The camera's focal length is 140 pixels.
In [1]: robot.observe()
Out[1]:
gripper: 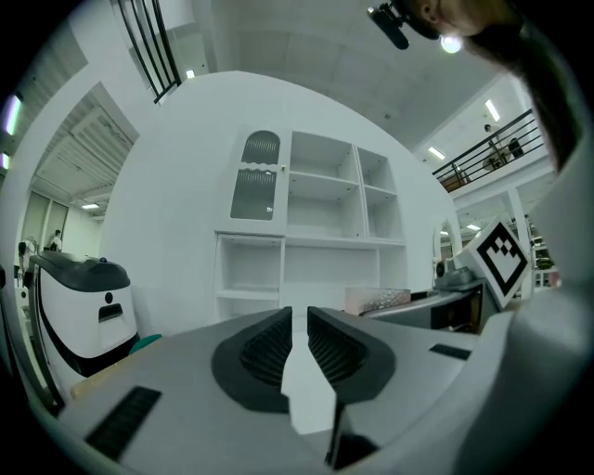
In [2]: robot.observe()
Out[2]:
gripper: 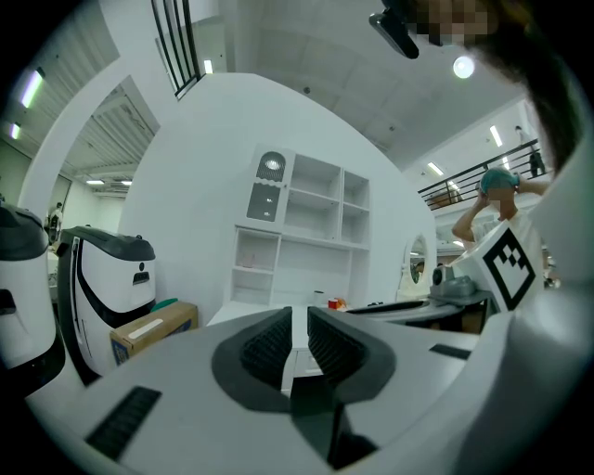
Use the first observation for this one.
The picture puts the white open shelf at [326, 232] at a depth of 85.7 cm.
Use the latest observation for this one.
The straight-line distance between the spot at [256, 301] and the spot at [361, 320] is 100.9 cm.
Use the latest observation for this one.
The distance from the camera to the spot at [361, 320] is 7.7 cm.
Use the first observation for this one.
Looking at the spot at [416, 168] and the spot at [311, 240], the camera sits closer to the spot at [311, 240].
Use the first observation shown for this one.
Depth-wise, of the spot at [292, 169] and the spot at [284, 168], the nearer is the spot at [284, 168].
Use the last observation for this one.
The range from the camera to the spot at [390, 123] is 358.8 cm.
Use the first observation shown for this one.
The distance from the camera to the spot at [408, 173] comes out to 118.6 cm.
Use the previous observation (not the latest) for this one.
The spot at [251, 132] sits 63.8 cm from the camera.
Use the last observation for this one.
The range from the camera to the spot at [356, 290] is 108.2 cm.
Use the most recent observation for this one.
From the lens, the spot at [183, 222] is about 93.0 cm away.
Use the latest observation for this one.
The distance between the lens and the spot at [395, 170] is 160.8 cm.
